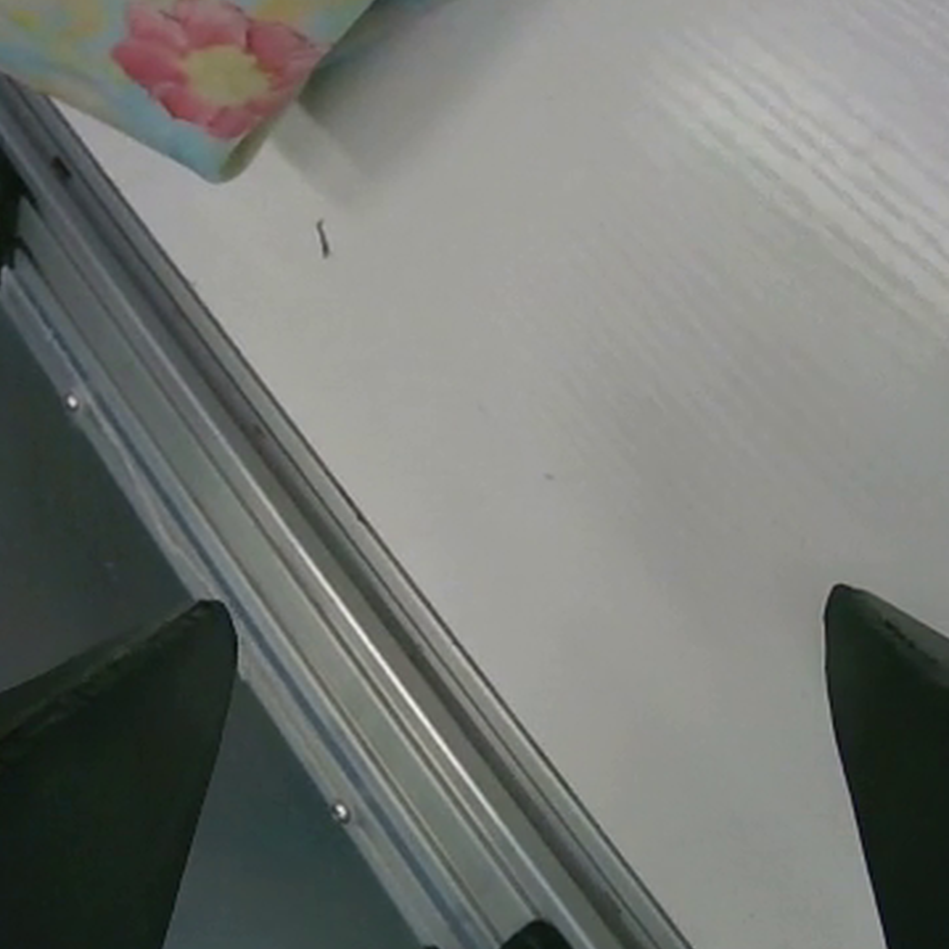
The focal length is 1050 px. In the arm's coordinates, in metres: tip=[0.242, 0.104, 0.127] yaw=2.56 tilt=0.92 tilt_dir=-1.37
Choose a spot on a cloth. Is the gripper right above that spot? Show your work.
Cloth: at (220, 27)
Going straight down, the gripper lands at: (869, 475)
Error right in the picture ≈ -0.149 m
Error up in the picture ≈ 0.098 m
Picture right, in the arm's axes = (cos(yaw), sin(yaw)) = (cos(2.56), sin(2.56)) = (-0.836, 0.549)
Picture up, in the arm's axes = (-sin(yaw), cos(yaw)) = (-0.549, -0.836)
Move = error right × picture right + error up × picture up = -0.149 × (-0.836, 0.549) + 0.098 × (-0.549, -0.836) = (0.071, -0.164) m
Target = tip + move = (0.242, 0.104) + (0.071, -0.164) = (0.313, -0.060) m
Length of the move = √(0.071² + (-0.164)²) = 0.179 m
Lined up (within 0.02 m)? 0.179 ≥ 0.02, so no
